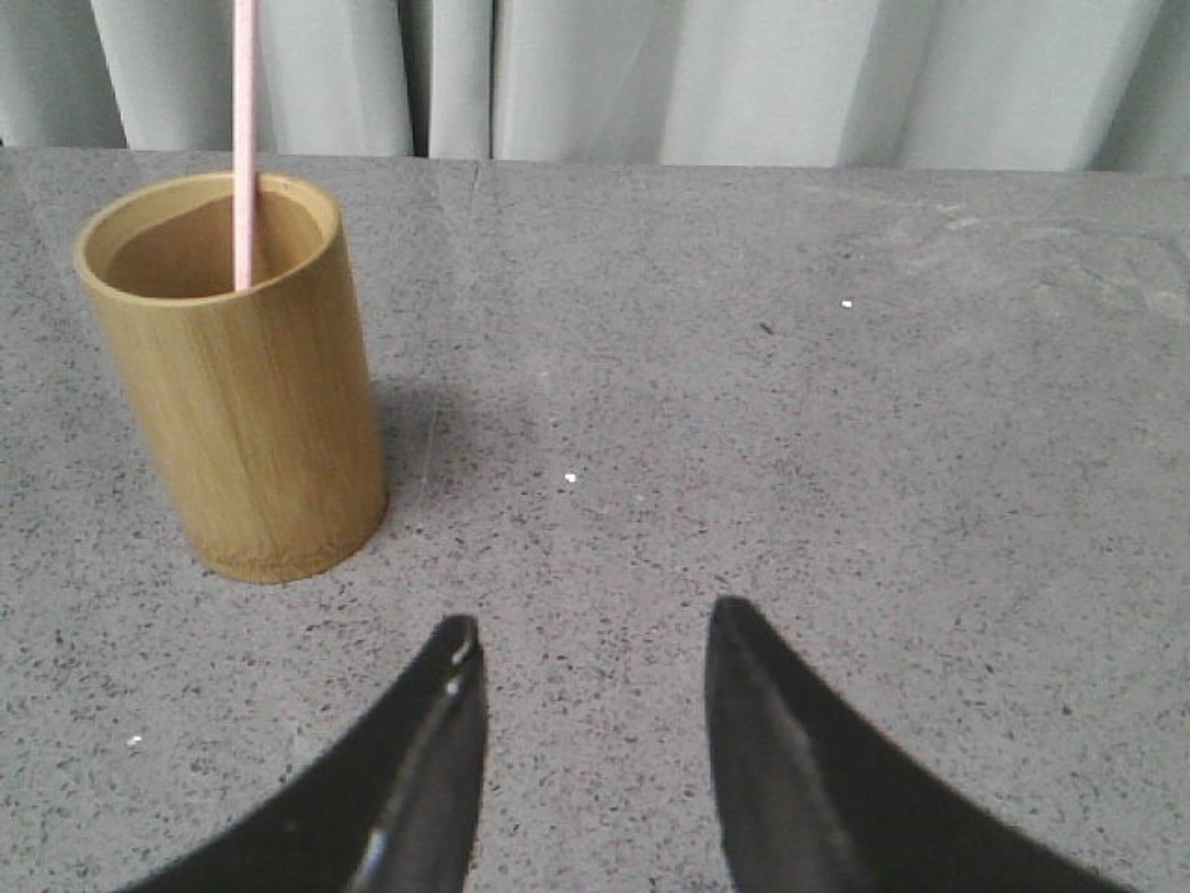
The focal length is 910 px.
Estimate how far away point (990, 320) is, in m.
0.497
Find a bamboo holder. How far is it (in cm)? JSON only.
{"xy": [246, 382], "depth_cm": 28.2}
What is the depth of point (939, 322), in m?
0.494
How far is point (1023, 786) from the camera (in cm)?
29.9
